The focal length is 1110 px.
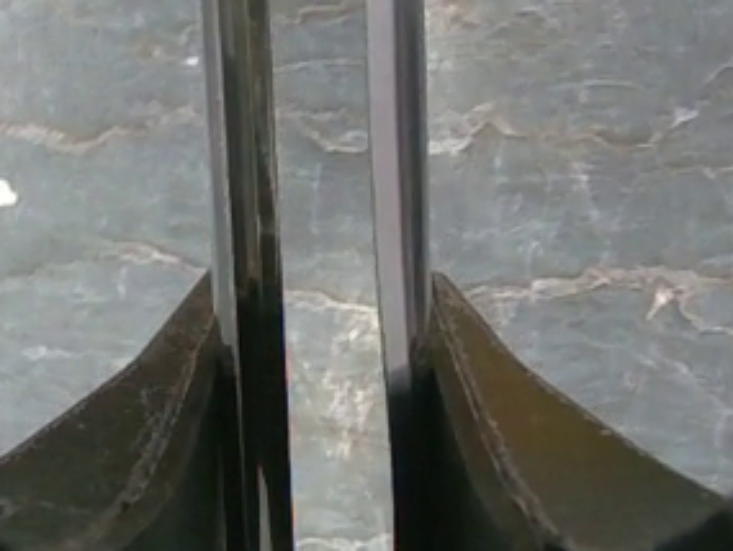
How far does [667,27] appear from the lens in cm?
24.5

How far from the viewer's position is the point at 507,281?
0.267 meters

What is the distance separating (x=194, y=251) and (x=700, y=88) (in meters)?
0.122

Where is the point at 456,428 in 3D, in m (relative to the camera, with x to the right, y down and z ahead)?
(0.008, 0.013, 0.096)

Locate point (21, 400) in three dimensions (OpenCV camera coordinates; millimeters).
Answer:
(-84, 30, 273)

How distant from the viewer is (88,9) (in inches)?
9.31

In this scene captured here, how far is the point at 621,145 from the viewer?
0.255m

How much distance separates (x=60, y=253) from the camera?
25.8cm

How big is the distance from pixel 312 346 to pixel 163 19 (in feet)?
0.281

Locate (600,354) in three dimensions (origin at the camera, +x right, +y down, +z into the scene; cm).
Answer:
(5.7, 1.9, 27.6)

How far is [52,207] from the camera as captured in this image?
254 millimetres

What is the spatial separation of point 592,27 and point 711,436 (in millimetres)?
111

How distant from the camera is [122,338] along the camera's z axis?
26.8cm

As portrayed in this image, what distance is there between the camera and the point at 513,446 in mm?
90

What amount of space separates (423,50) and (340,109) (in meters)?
0.028

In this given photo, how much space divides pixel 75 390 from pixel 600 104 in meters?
0.142

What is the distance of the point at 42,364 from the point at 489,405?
19.2cm

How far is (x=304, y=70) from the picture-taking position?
24.4 centimetres
